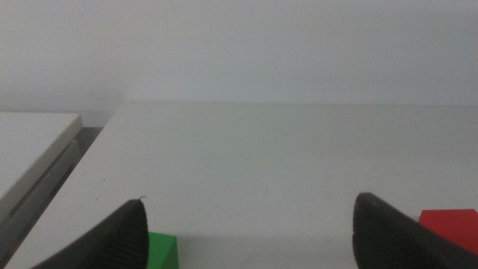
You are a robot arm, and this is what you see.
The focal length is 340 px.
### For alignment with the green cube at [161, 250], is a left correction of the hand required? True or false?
true

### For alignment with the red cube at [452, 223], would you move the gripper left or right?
Right, that's it.

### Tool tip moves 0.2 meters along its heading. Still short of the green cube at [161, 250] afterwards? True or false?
false

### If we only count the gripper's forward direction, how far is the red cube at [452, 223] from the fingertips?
Estimated 0.141 meters.

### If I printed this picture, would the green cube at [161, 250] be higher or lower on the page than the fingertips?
In the picture, the green cube at [161, 250] appears lower than the fingertips.

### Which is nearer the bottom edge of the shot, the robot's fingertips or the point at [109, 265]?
The point at [109, 265] is closer to the bottom edge than the robot's fingertips.

